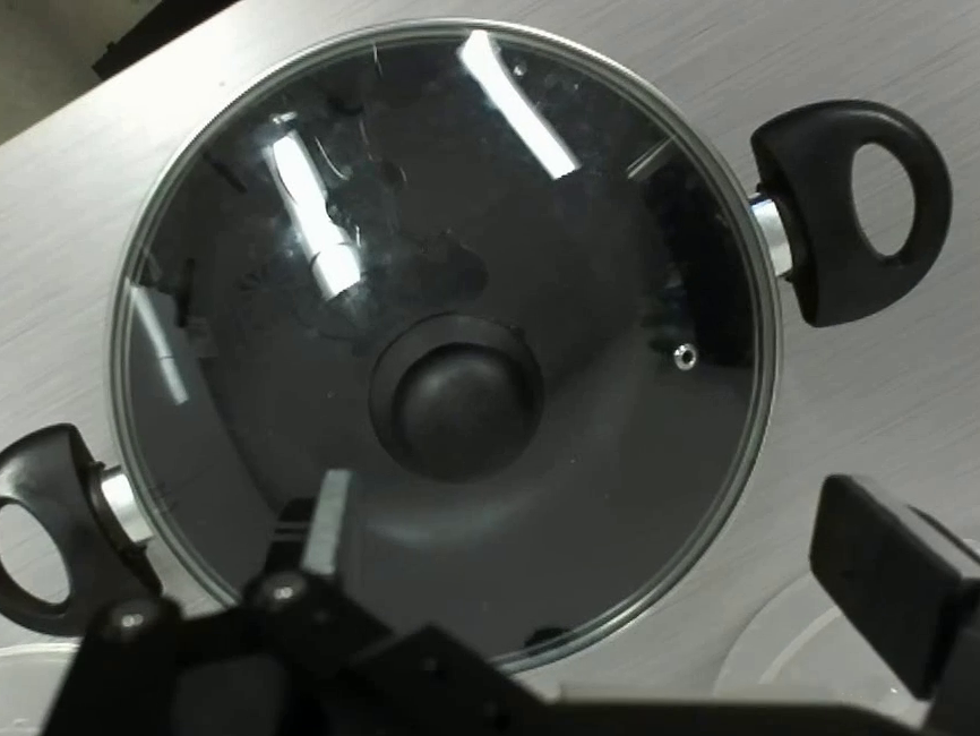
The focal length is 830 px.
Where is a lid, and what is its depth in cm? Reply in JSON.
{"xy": [572, 394], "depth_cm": 41.0}
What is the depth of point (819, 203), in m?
0.302
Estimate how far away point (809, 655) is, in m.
0.468
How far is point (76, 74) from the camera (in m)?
1.231
